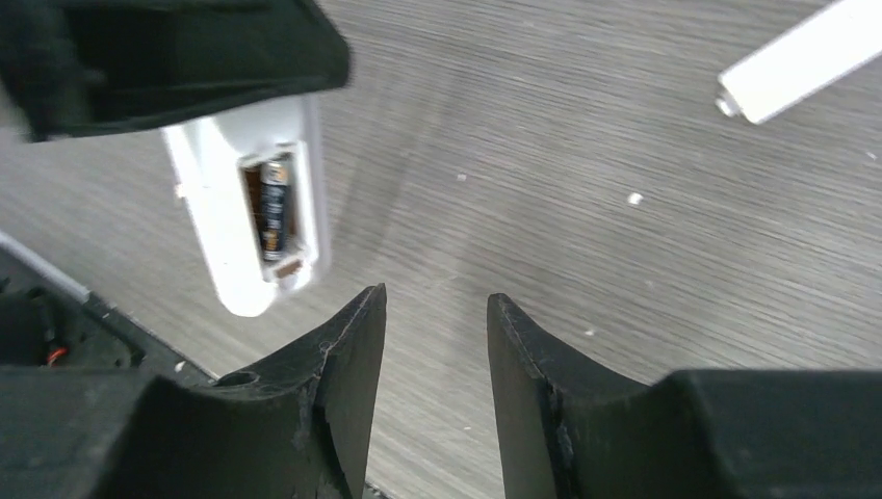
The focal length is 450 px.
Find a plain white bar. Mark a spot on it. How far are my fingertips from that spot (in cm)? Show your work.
Where the fingertips would meet: at (434, 302), depth: about 14.9 cm
Plain white bar: at (834, 42), depth: about 16.8 cm
Ahead = object depth - fingertip depth = 16.8 - 14.9 = 1.9 cm
Right of the fingertips: about 15.0 cm
Down from the fingertips: about -9.6 cm
Straight-line distance = sqrt(ahead^2 + right^2 + down^2) = sqrt(1.9^2 + 15.0^2 + (-9.6)^2) = 17.9 cm
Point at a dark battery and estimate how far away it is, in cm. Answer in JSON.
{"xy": [274, 168], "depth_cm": 15.3}
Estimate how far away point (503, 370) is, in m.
0.10
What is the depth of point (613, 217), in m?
0.20
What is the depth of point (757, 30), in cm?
17.8
